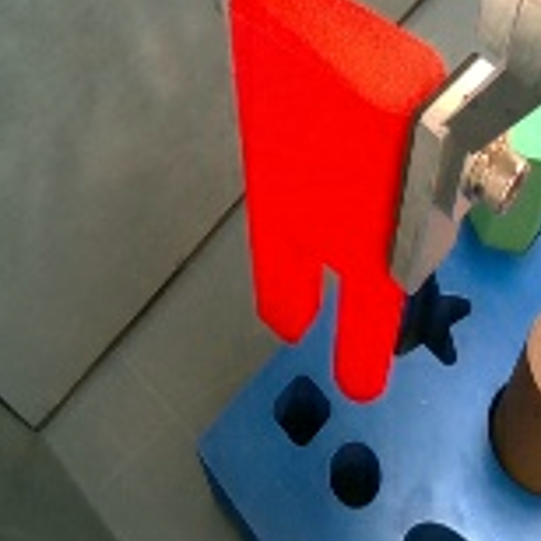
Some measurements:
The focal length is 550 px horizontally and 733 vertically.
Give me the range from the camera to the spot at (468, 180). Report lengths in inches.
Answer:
4.4 in
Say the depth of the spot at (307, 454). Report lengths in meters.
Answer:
0.242 m
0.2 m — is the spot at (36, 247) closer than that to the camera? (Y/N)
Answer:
N
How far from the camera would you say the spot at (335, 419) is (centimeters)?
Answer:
24.9 cm
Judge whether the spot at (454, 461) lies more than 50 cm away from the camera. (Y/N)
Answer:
N
